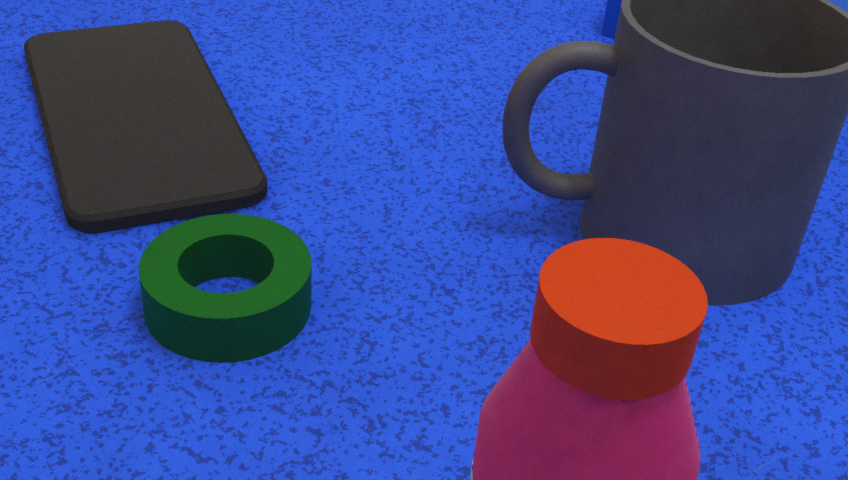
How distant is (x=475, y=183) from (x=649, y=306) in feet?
0.844

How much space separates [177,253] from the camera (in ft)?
1.171

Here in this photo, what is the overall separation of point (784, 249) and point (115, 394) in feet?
0.773

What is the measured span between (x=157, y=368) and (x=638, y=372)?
0.202 metres

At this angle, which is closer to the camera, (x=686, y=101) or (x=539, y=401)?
(x=539, y=401)

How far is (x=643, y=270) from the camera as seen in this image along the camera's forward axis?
19.3cm

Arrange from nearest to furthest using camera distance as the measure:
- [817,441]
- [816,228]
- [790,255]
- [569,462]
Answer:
[569,462]
[817,441]
[790,255]
[816,228]

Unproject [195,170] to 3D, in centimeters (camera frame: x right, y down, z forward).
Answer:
(-9.0, -2.8, 41.8)

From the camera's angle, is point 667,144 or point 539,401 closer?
point 539,401

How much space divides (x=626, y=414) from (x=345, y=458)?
0.474 feet

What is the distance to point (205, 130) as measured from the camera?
1.451 feet

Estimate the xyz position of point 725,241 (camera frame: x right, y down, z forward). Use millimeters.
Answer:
(105, 1, 367)

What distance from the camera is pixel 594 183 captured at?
39.6 centimetres

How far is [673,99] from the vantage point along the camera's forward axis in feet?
1.132

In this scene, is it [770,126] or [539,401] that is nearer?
[539,401]

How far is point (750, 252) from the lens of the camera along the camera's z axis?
37.1 cm

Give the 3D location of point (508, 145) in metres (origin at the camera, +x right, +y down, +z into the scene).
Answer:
(0.031, -0.034, 0.385)

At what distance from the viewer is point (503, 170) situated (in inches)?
17.65

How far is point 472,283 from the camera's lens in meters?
0.385

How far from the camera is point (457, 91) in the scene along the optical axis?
502 mm

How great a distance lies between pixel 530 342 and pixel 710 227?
182 mm

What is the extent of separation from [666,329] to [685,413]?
25 mm

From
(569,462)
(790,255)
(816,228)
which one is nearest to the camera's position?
(569,462)
